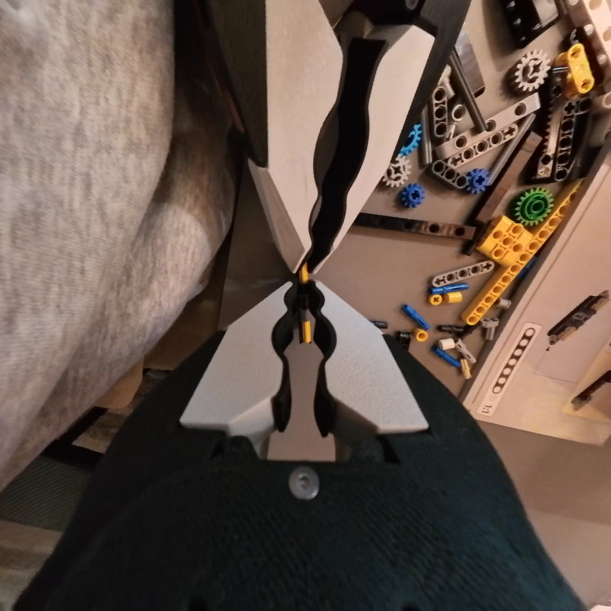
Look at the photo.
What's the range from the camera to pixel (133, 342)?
116mm from the camera.
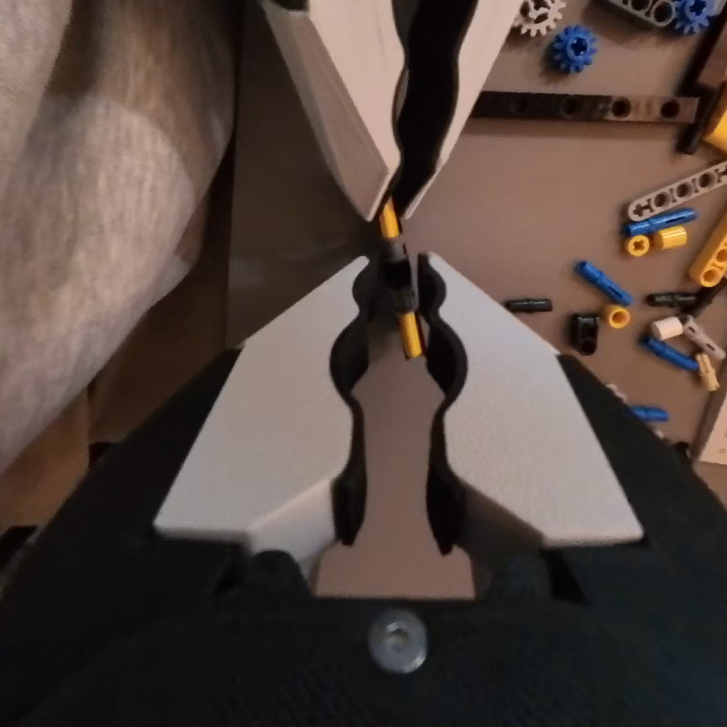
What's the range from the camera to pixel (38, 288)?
113mm from the camera.
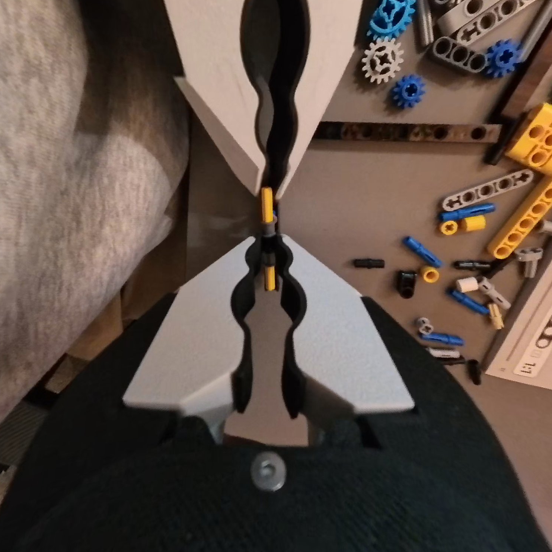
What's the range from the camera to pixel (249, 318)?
200mm from the camera.
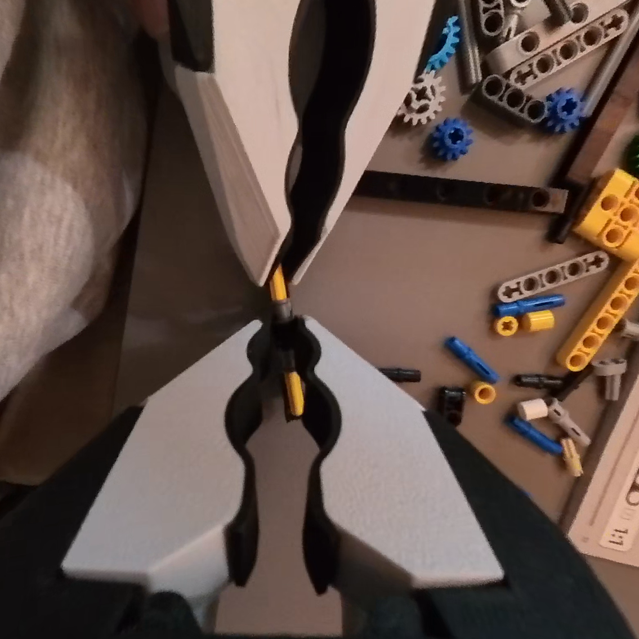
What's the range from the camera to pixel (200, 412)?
90mm from the camera.
